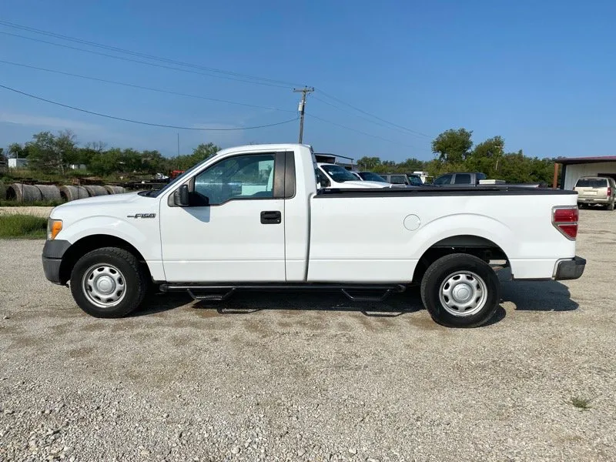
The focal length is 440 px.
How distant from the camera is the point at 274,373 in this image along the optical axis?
12.3ft

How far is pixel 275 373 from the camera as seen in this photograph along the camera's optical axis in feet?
12.4

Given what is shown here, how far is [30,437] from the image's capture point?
9.27 ft

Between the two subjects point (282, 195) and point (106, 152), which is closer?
point (282, 195)

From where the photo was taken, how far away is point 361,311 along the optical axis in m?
5.40

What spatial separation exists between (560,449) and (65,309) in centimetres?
537

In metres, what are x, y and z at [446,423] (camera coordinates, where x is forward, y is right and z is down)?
(3.03, 0.96, 1.34)

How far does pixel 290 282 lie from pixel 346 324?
784 mm

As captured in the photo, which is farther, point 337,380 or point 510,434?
point 337,380

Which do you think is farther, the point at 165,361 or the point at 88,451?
the point at 165,361

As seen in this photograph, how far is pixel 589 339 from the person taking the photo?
14.9ft

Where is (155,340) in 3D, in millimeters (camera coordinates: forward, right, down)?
(4457, -1561, 1121)

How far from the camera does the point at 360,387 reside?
3520 millimetres

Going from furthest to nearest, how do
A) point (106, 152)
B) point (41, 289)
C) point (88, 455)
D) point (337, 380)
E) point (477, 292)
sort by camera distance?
point (106, 152) > point (41, 289) > point (477, 292) > point (337, 380) > point (88, 455)

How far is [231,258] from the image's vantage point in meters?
4.82

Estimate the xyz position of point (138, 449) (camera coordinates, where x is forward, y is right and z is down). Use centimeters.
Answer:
(274, -106, 137)

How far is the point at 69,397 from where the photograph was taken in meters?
3.34

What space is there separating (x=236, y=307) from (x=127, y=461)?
2926 mm

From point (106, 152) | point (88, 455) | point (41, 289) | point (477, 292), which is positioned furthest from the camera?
point (106, 152)

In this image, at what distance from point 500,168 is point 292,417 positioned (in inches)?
1981

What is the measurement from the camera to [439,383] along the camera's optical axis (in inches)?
141

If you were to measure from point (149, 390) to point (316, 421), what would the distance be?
1.38 m

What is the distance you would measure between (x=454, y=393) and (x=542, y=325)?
2174mm
